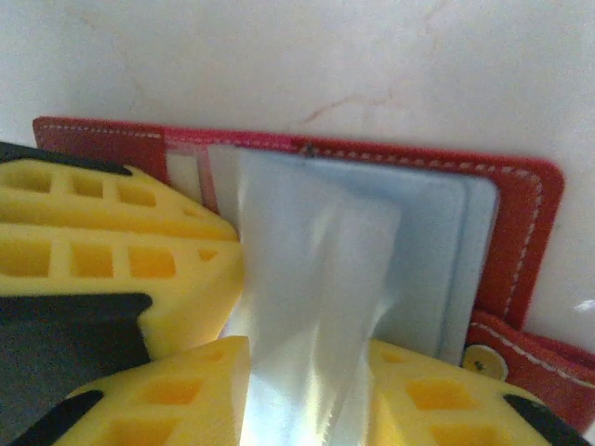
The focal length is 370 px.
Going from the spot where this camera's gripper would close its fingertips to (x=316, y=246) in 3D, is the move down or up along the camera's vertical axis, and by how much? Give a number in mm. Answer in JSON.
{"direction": "up", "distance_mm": 27}

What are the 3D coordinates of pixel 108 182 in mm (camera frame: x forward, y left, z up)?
(99, 51, 11)

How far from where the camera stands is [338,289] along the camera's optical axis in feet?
0.31

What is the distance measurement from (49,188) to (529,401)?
114mm

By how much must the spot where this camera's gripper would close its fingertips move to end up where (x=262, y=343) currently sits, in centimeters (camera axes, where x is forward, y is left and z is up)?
(1.9, 1.2, -0.4)

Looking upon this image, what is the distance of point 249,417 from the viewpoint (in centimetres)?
12.1

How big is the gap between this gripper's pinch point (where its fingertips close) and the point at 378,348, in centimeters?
2.2

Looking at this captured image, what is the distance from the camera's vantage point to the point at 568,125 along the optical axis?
2.75 inches

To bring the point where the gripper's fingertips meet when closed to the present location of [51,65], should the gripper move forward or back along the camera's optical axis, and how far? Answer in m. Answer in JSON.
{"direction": "forward", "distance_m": 0.028}

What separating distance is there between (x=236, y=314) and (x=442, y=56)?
89 mm

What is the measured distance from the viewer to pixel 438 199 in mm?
81

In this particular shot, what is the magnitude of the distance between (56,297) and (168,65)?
71mm

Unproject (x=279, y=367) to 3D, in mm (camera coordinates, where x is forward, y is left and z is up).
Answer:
(112, 5, -44)

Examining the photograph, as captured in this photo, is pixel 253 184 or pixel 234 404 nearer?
pixel 234 404

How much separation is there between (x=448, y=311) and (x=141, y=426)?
67 mm

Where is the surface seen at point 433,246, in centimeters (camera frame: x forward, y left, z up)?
(8.2, -3.1, -0.5)

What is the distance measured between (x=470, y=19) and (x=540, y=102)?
2.1cm

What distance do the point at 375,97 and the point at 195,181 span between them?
0.06 metres

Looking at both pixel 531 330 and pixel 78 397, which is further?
pixel 531 330

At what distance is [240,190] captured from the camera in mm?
105

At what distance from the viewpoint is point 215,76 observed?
98mm

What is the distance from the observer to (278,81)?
0.300 feet

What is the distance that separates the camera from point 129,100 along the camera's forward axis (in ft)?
0.37

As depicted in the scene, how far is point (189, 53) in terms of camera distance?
99 millimetres

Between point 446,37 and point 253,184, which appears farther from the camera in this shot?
point 253,184
